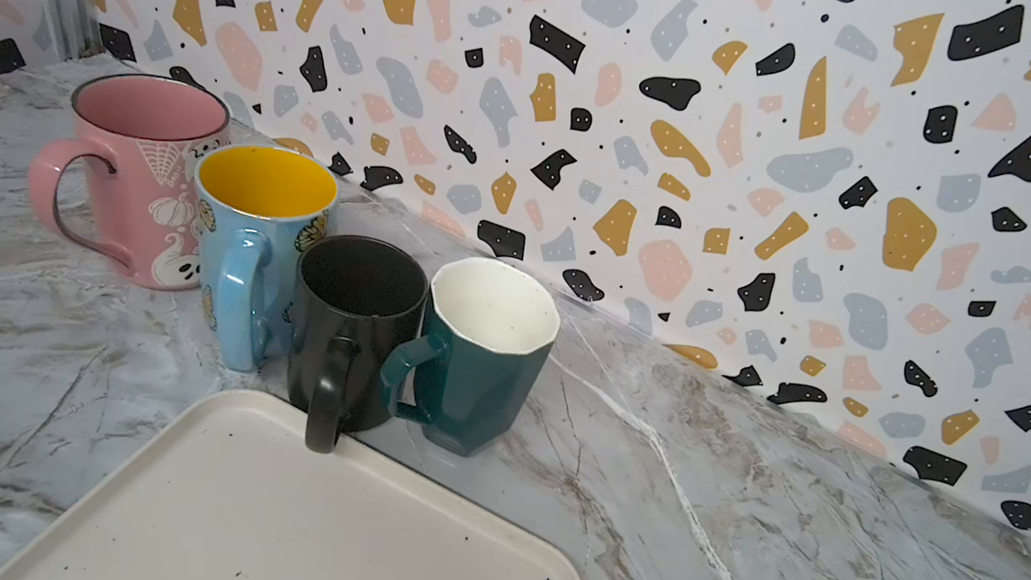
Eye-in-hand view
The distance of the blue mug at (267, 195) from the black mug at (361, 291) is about 9.3cm.
